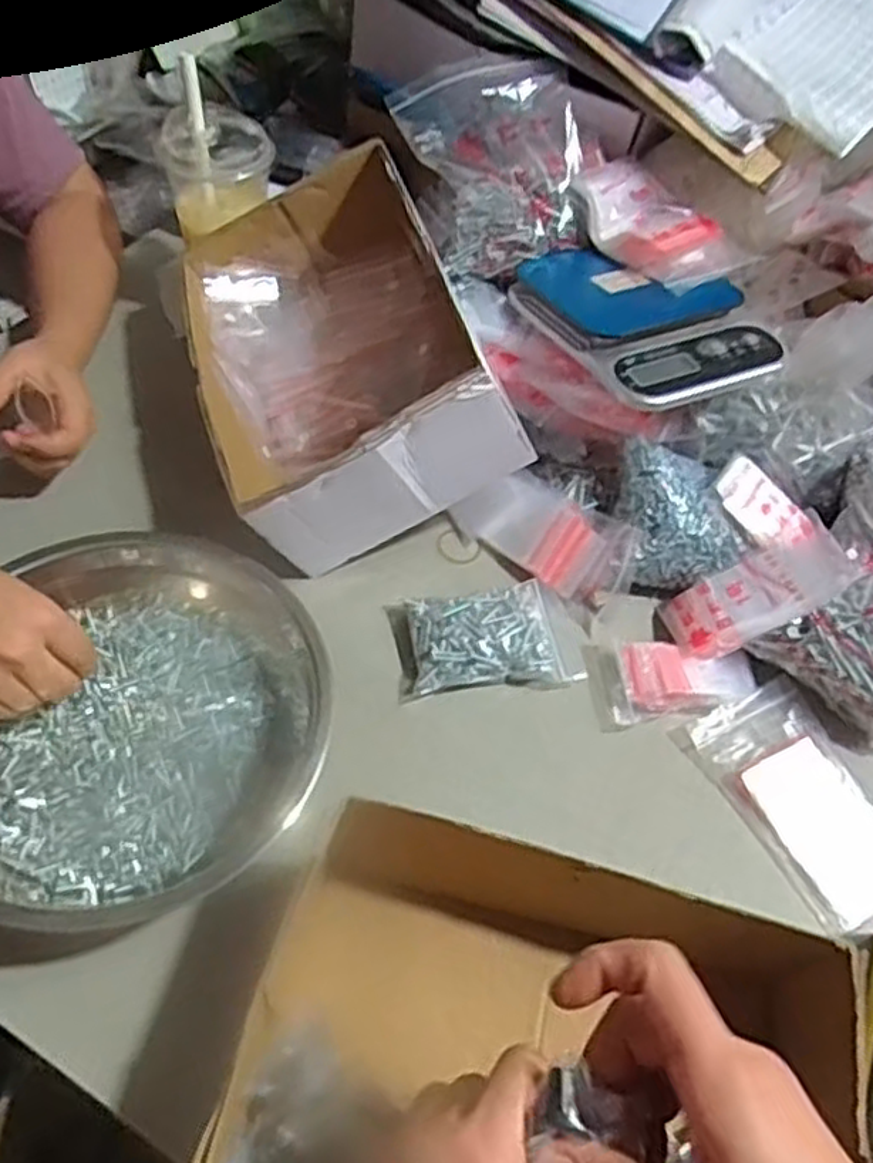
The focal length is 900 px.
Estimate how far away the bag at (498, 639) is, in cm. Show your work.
Edge pixels: (399, 658), (581, 627)
True span ≈ 13.2 cm
Span in pixels = √((581 − 399)² + (658 − 627)²) = 185 px
Depth = focal length × true span ÷ span in pixels = 900 × 13.2 ÷ 185 = 64.2 cm
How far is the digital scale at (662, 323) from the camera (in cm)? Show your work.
Edge pixels: (509, 300), (783, 360)
True span ≈ 21.8 cm
Span in pixels = √((783 − 509)² + (360 − 300)²) = 280 px
Depth = focal length × true span ÷ span in pixels = 900 × 21.8 ÷ 280 = 70.1 cm
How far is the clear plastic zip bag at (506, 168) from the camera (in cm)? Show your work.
Edge pixels: (457, 64), (539, 255)
True span ≈ 17.2 cm
Span in pixels = √((539 − 457)² + (255 − 64)²) = 208 px
Depth = focal length × true span ÷ span in pixels = 900 × 17.2 ÷ 208 = 74.4 cm
